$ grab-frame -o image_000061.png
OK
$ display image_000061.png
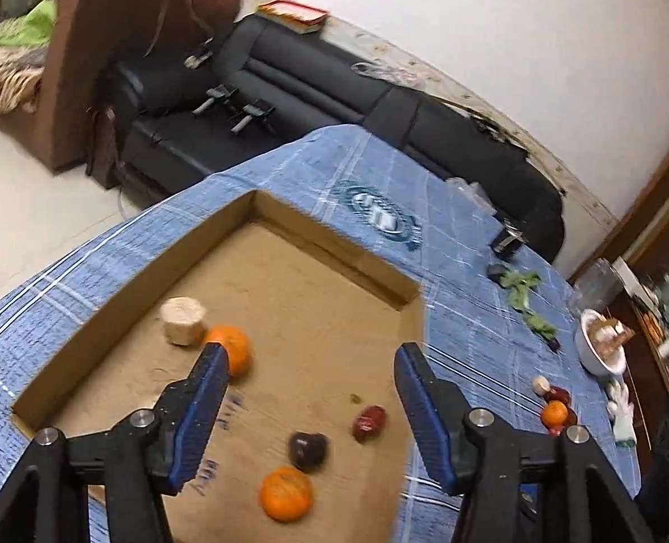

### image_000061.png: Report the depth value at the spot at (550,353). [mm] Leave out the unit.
488

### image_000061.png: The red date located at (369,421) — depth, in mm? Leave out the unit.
229

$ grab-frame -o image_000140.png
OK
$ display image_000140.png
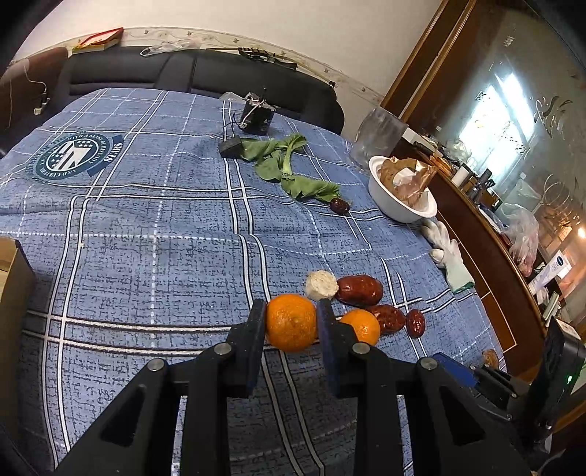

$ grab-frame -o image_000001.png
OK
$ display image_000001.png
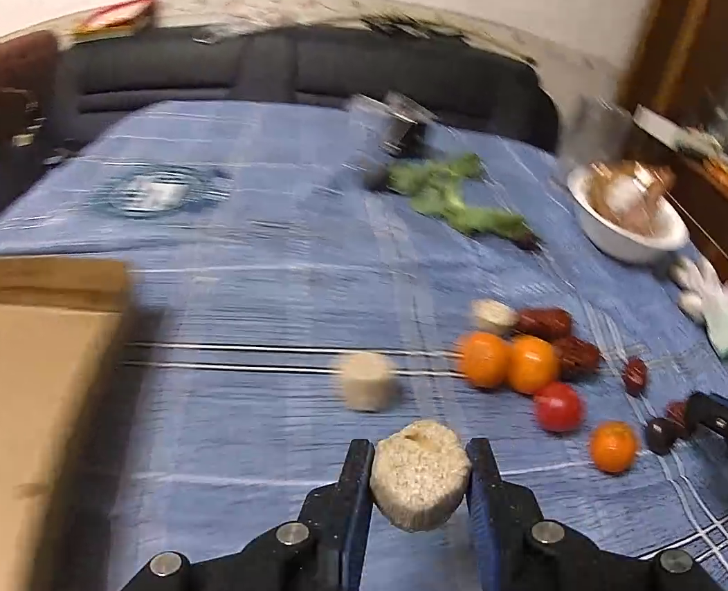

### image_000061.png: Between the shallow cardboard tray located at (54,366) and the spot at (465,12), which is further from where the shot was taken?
spot at (465,12)

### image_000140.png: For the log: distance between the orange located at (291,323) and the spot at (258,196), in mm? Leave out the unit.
158

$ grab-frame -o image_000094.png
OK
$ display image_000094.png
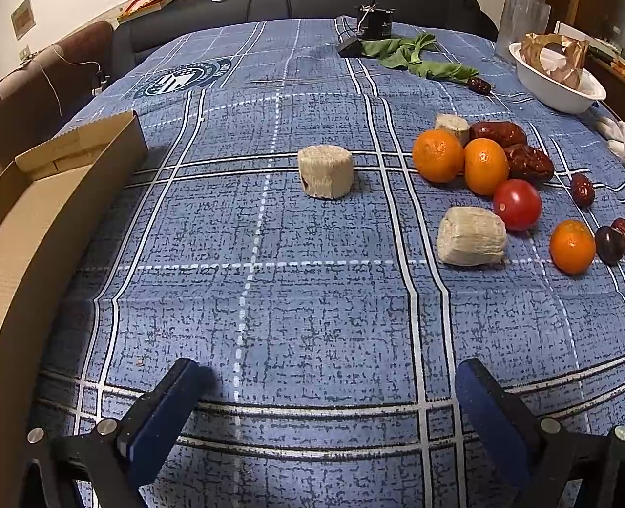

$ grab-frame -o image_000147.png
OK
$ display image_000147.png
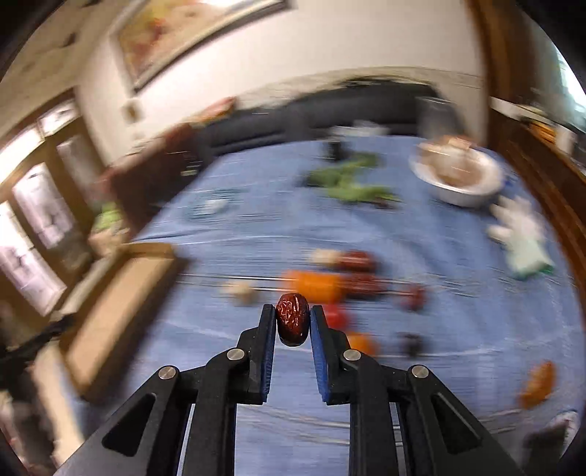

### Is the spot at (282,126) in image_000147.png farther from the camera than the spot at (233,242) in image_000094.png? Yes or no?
yes

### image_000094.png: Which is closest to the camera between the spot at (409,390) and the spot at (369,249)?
spot at (409,390)

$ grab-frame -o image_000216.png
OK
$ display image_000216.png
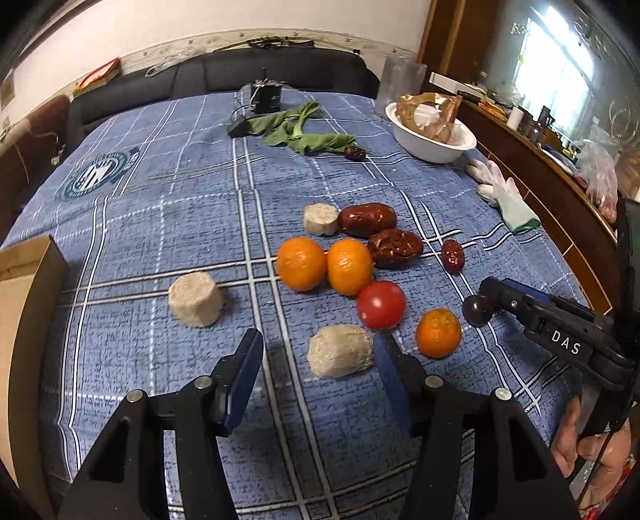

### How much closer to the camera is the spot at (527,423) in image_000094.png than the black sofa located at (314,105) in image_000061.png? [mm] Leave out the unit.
1300

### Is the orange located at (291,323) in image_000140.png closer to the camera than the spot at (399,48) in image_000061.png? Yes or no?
yes

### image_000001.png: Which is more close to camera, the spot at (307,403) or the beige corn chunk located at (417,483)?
beige corn chunk located at (417,483)

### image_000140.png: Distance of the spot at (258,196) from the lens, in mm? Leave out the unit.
236

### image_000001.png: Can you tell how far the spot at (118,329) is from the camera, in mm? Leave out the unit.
213

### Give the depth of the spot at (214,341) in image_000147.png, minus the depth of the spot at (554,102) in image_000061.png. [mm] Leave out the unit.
-1028

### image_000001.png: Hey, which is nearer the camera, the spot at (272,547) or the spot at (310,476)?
spot at (272,547)

